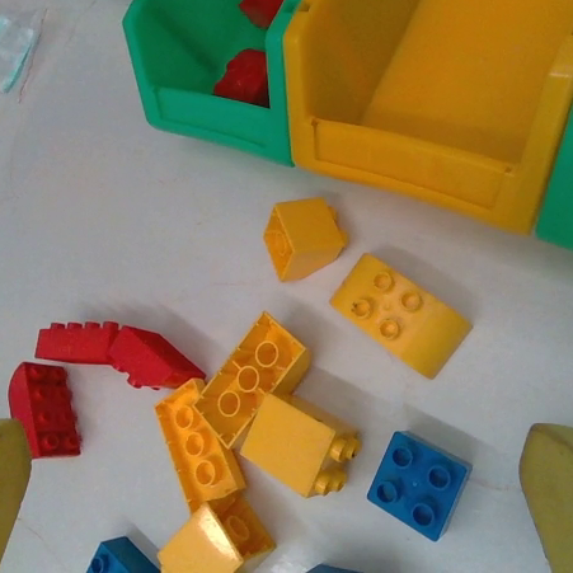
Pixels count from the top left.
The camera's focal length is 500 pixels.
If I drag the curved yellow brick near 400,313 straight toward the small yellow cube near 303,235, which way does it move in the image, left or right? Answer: Left
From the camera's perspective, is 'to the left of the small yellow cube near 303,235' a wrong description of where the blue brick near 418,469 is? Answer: Yes
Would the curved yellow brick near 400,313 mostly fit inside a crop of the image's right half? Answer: Yes
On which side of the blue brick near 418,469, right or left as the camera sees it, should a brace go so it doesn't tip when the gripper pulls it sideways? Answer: Left
